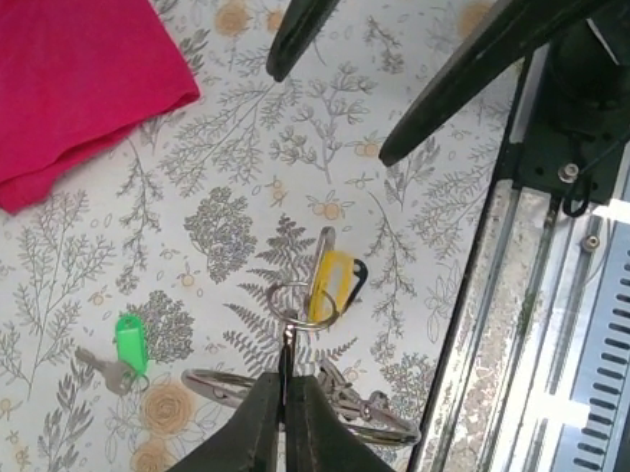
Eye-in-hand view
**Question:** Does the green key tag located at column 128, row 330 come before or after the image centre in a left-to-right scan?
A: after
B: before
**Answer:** B

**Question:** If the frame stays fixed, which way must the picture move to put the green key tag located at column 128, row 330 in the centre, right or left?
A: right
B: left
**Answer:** A

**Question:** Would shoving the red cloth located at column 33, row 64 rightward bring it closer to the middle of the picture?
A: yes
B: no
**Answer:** A

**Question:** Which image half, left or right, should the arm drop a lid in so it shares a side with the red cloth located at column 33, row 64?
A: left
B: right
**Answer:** A

